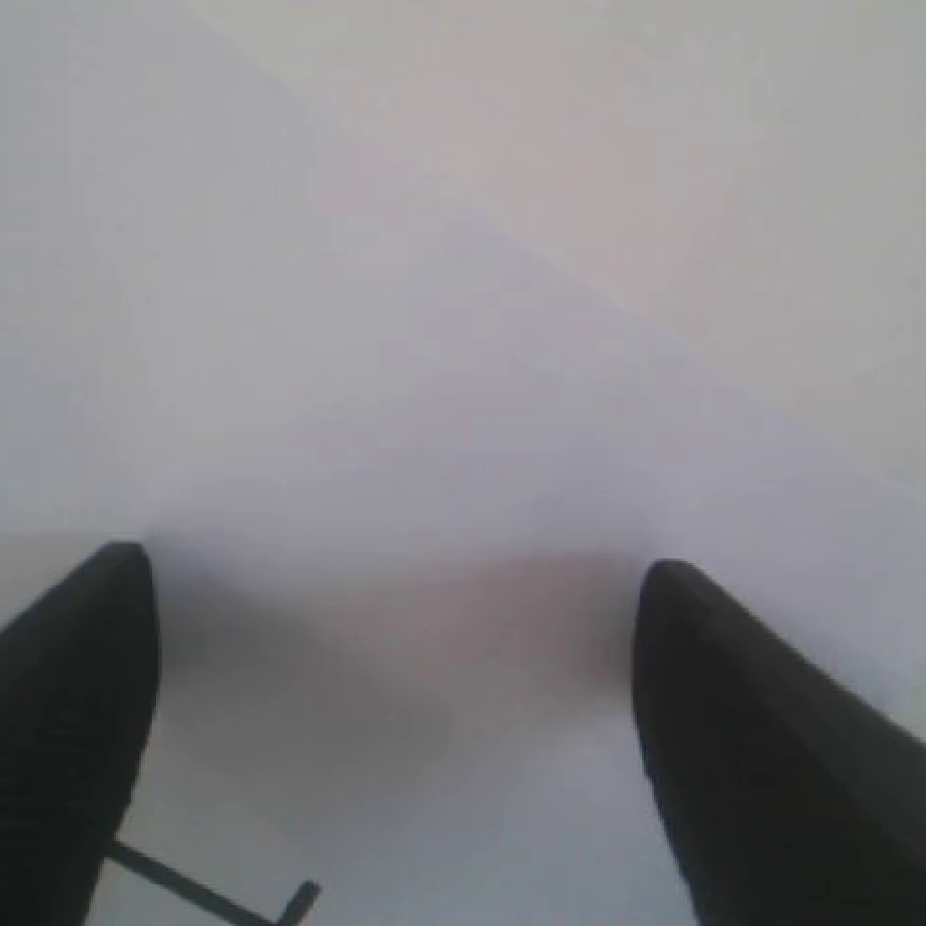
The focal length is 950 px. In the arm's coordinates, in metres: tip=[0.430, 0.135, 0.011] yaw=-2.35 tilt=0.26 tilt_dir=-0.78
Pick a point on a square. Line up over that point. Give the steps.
Square: at (176, 878)
Going straight down, the gripper lands at: (401, 658)
Offset right in the image ~ -0.029 m
Offset up in the image ~ -0.030 m
Image right, in the arm's axes = (cos(yaw), sin(yaw)) = (cos(-2.35), sin(-2.35)) = (-0.703, -0.711)
Image up, in the arm's axes = (-sin(yaw), cos(yaw)) = (0.711, -0.703)
Move = offset right * image right + offset up * image up = -0.029 * (-0.703, -0.711) + (-0.030) * (0.711, -0.703) = (-0.001, 0.042) m
New position = tip + move = (0.430, 0.135) + (-0.001, 0.042) = (0.429, 0.177) m
Distance to move = sqrt((-0.001)**2 + 0.042**2) = 0.042 m
Lined up before moving (within 0.02 m)? 0.042 >= 0.02, so no
